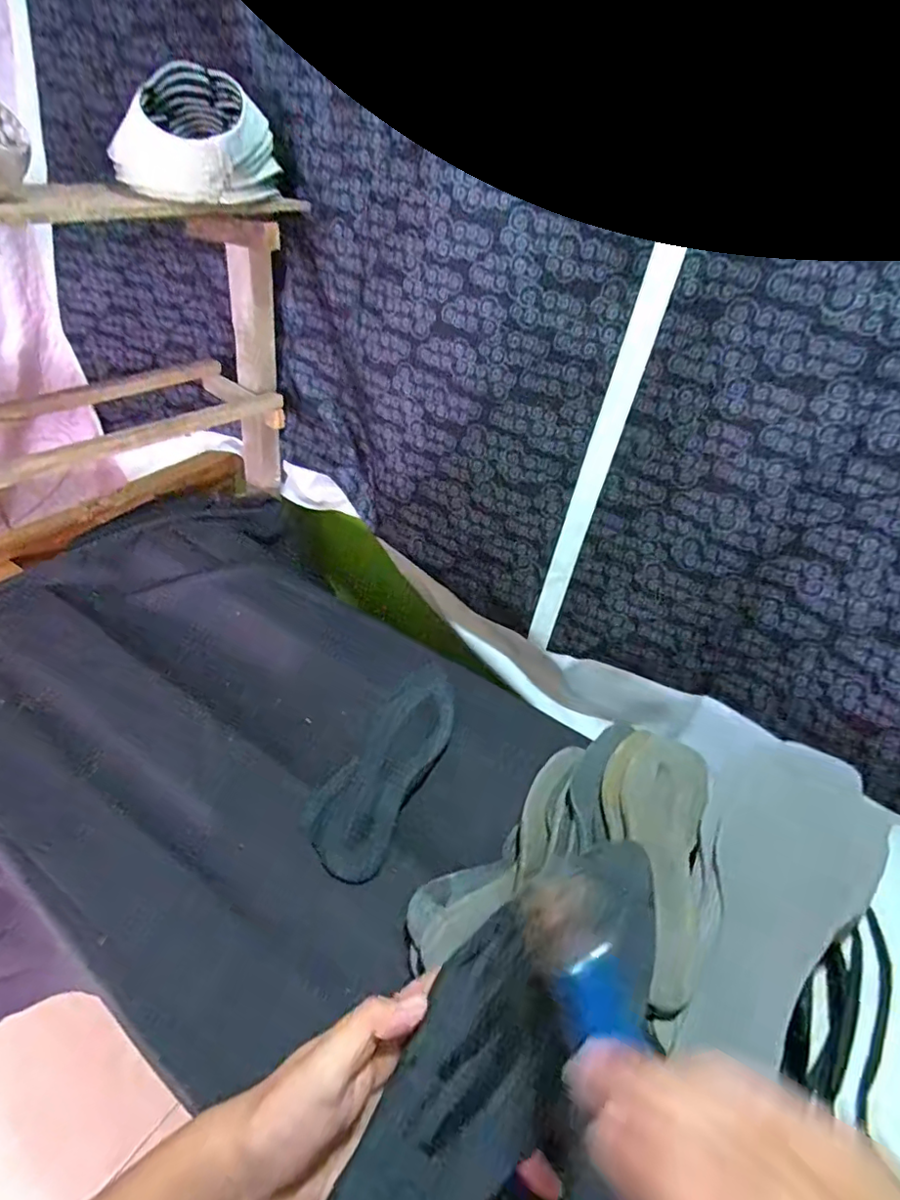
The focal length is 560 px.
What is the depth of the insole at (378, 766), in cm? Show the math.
Endpoints: (435, 668), (325, 871)
Actual span: about 24.1 cm
Span in the image = sqrt((435 - 325)^2 + (871 - 668)^2) = 231 px
Depth = focal length * actual span / span in the image = 560 * 24.1 / 231 = 58.4 cm
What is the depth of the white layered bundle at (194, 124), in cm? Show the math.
Endpoints: (108, 147), (274, 147)
Actual span: about 18.2 cm
Span in the image = 274 - 108 = 166 px
Depth = focal length * actual span / span in the image = 560 * 18.2 / 166 = 61.4 cm
